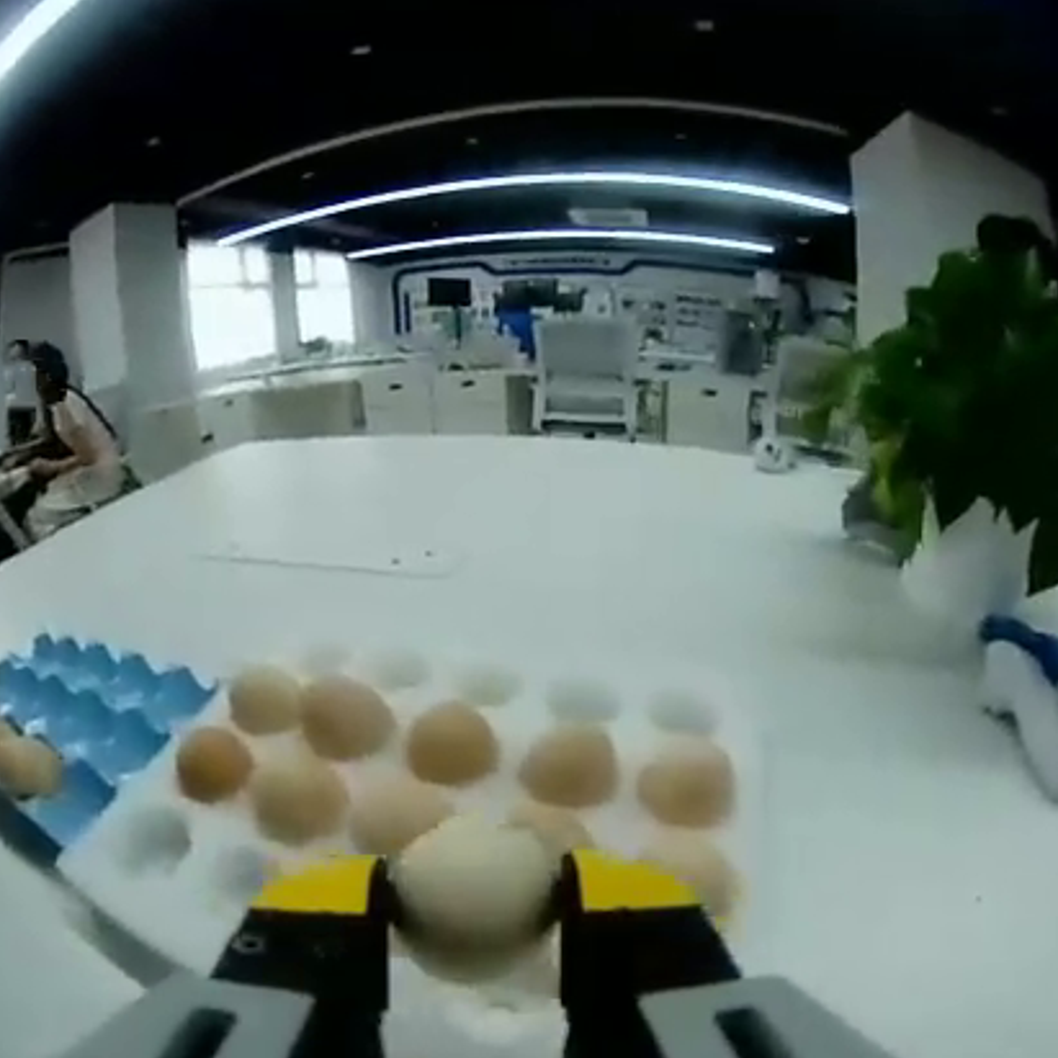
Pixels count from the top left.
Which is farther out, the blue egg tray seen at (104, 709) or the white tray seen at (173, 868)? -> The blue egg tray
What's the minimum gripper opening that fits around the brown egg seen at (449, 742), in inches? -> 1.6 in
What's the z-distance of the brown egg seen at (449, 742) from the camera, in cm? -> 22.8 cm
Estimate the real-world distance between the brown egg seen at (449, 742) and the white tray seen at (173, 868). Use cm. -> 13.4 cm
